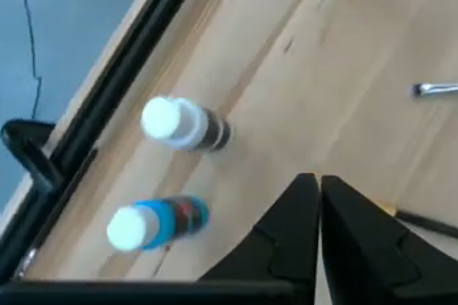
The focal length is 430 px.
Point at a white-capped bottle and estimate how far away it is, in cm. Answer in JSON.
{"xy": [184, 124], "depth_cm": 27.6}
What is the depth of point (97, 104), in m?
0.381
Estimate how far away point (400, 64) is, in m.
0.339
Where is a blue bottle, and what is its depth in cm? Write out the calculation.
Position in the image: (157, 222)
Endpoints: (154, 200), (160, 247)
Apparent span = √((160 − 154)² + (247 − 200)²) = 47 px
Physical span ≈ 3.2 cm
Distance = focal length × physical span ÷ apparent span = 430 × 3.2 ÷ 47 = 29.3 cm
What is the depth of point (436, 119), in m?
0.328
